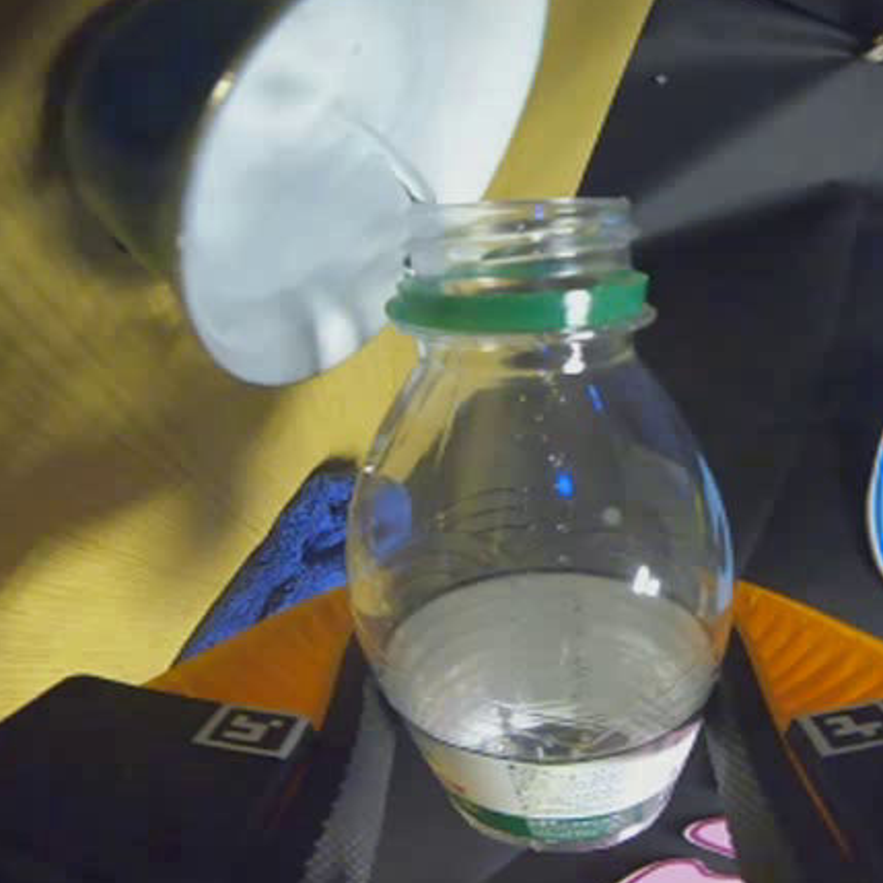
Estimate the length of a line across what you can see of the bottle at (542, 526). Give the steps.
Actual size: about 5.8 cm
Endpoints: (349, 534), (726, 519)
Size in the image = sqrt((726 - 349)^2 + (534 - 519)^2) = 377 px
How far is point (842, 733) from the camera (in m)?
0.073
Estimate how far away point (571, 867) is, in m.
0.309
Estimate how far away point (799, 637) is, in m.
0.108
